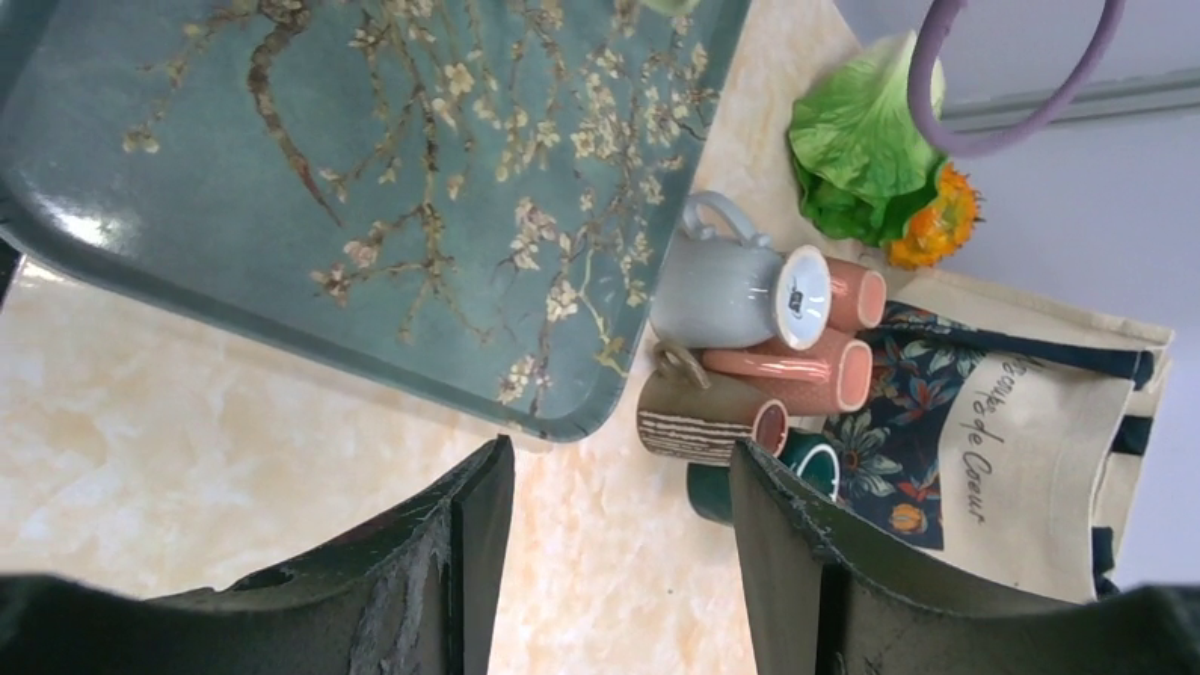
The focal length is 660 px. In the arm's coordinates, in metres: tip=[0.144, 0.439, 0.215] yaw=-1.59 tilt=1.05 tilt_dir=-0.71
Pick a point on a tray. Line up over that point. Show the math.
Tray: at (375, 180)
Where the gripper would land: (284, 371)
Error right in the image ≈ 0.039 m
Error up in the image ≈ 0.084 m
Image right, in the arm's axes = (cos(yaw), sin(yaw)) = (cos(-1.59), sin(-1.59)) = (-0.019, -1.000)
Image up, in the arm's axes = (-sin(yaw), cos(yaw)) = (1.000, -0.019)
Move = error right * image right + error up * image up = 0.039 * (-0.019, -1.000) + 0.084 * (1.000, -0.019) = (0.083, -0.041) m
Goal = tip + move = (0.144, 0.439) + (0.083, -0.041) = (0.227, 0.398) m
Length of the move = sqrt(0.083^2 + (-0.041)^2) = 0.093 m
Lined up to begin with (within 0.02 m)? 0.093 >= 0.02, so no
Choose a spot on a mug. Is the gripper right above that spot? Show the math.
Mug: at (704, 411)
Where the gripper would land: (284, 371)
Error right in the image ≈ 0.228 m
Error up in the image ≈ -0.043 m
Image right, in the arm's axes = (cos(yaw), sin(yaw)) = (cos(-1.59), sin(-1.59)) = (-0.019, -1.000)
Image up, in the arm's axes = (-sin(yaw), cos(yaw)) = (1.000, -0.019)
Move = error right * image right + error up * image up = 0.228 * (-0.019, -1.000) + (-0.043) * (1.000, -0.019) = (-0.047, -0.227) m
Goal = tip + move = (0.144, 0.439) + (-0.047, -0.227) = (0.097, 0.212) m
Length of the move = sqrt((-0.047)^2 + (-0.227)^2) = 0.232 m
Lined up (within 0.02 m)? 0.232 >= 0.02, so no
